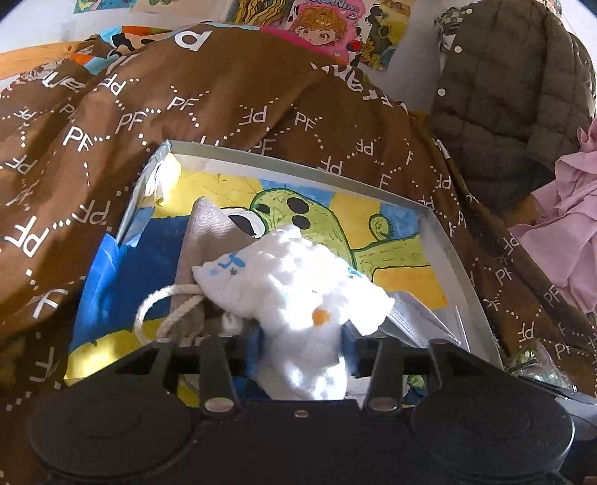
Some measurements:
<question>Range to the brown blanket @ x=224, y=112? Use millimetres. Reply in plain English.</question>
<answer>In camera coordinates, the brown blanket @ x=224, y=112 has a depth of 296mm.</answer>
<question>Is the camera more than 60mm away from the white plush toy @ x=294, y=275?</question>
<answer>Yes</answer>
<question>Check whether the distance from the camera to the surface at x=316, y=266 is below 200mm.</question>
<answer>Yes</answer>
